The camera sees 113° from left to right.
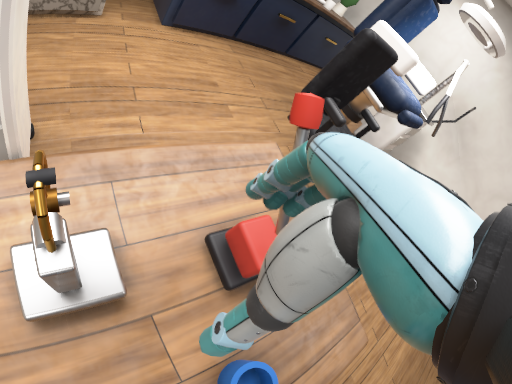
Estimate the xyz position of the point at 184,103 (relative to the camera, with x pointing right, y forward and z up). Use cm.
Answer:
(-51.3, 174.9, 63.5)

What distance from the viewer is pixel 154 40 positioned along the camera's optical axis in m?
1.908

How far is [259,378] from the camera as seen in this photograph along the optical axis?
415 millimetres

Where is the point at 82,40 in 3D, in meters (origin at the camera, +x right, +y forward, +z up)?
(-1.340, 1.459, 1.170)

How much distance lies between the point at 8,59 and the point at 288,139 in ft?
7.038

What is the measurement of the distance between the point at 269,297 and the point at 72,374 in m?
0.403

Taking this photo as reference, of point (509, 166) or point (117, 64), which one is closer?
point (117, 64)

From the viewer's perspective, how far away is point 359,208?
0.082 m

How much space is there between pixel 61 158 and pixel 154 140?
1.110 metres

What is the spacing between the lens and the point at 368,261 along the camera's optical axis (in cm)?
7.1

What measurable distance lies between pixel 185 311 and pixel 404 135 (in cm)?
300.3

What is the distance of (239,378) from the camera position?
1.301 feet

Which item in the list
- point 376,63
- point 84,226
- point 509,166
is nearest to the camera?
point 84,226

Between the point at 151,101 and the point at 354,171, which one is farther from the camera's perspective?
the point at 151,101

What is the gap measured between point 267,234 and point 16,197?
47.6 cm

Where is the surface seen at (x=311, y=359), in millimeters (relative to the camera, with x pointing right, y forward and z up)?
(127, 504, -385)

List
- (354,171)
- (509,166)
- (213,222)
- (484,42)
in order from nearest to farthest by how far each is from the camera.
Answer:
(354,171), (213,222), (484,42), (509,166)

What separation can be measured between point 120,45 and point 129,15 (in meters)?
0.592

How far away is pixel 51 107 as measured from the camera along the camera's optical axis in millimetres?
1135

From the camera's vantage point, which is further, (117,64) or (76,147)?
(117,64)

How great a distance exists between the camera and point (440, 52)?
252.0cm

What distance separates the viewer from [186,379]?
355 millimetres

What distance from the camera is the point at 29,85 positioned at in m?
1.082
